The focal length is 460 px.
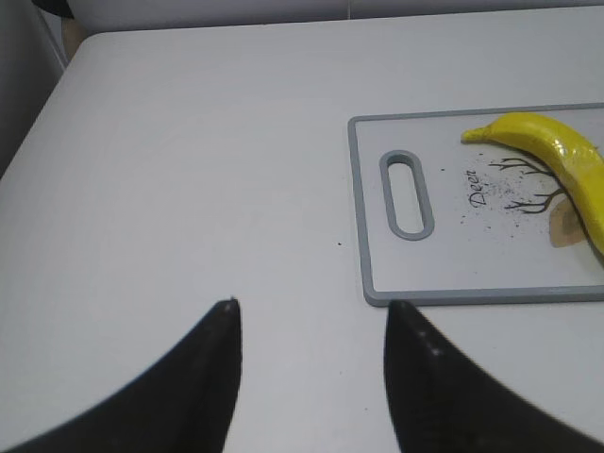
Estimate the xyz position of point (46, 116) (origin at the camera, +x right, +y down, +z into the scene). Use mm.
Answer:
(-304, -113, 552)

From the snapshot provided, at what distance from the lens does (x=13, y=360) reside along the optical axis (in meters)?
0.360

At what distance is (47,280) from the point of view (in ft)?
1.325

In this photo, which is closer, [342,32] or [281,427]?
[281,427]

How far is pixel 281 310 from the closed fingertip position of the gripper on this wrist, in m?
0.256

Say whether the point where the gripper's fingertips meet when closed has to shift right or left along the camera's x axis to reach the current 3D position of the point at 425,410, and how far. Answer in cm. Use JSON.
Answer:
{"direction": "right", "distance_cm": 2.4}

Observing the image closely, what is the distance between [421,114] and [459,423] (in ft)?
1.478

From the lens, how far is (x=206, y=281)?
0.393 meters

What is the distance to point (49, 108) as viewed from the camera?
0.561 metres

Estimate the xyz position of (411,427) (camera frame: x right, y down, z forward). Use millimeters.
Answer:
(25, 51, 110)

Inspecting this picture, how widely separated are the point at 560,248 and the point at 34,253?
457 millimetres

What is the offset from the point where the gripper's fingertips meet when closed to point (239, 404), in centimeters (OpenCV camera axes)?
(-4.8, 10.3, 20.8)

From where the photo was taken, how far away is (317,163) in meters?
0.472

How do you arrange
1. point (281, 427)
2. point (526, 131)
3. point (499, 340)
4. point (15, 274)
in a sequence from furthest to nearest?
point (526, 131) → point (15, 274) → point (499, 340) → point (281, 427)

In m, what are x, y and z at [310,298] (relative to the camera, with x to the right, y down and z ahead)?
(0.004, 0.070, 0.376)

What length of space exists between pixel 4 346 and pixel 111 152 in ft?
0.722

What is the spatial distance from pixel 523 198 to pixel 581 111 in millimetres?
147

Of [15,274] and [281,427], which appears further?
[15,274]

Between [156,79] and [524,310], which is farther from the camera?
[156,79]

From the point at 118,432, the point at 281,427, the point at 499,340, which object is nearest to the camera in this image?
the point at 118,432

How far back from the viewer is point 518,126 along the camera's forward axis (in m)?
0.444

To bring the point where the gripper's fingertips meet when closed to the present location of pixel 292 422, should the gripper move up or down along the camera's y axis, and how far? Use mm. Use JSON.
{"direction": "down", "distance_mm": 111}

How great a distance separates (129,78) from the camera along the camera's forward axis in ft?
1.932

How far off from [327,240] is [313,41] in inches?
12.66

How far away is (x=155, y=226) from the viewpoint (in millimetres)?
434

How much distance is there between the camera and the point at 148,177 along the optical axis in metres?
0.475

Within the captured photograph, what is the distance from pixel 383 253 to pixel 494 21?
40.5 centimetres
